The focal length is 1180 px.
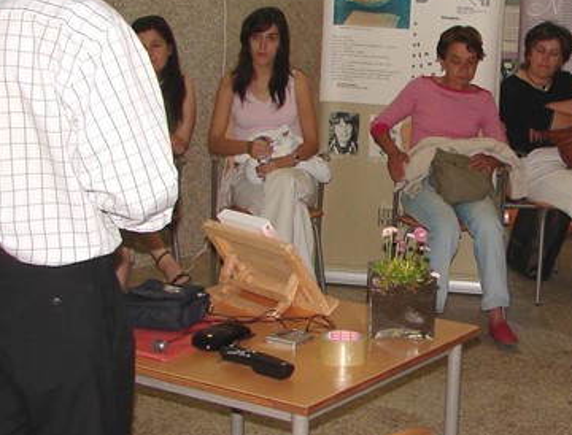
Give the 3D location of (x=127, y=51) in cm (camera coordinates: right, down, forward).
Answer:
(-26, -28, 199)

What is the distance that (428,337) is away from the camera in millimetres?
2719

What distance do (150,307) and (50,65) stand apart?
2.90ft

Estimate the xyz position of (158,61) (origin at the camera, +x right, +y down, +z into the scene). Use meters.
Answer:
(-0.56, -0.69, 5.29)

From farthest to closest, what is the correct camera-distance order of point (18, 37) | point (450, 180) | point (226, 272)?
point (450, 180) → point (226, 272) → point (18, 37)

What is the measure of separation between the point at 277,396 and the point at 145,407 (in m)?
2.21

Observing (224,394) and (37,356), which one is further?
(224,394)

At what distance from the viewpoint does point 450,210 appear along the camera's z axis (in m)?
5.28

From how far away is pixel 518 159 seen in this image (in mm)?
5646

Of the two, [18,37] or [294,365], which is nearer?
[18,37]

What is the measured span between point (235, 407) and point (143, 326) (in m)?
0.35

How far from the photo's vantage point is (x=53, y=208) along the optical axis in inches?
78.8

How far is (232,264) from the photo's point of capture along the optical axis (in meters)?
2.90

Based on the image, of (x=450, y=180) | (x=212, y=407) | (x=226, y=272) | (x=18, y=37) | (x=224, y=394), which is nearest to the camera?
(x=18, y=37)

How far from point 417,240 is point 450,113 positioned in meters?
2.74

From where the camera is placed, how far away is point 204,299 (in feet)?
9.07

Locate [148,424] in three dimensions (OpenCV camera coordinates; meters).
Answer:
(-0.48, 0.73, 4.26)

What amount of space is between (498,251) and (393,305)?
8.49 feet

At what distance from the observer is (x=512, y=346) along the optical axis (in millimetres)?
5117

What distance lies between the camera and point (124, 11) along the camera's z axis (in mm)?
6092

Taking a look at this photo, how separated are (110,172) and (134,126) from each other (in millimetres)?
86

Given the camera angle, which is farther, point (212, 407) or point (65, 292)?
point (212, 407)

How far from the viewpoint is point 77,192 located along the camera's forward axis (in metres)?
2.03
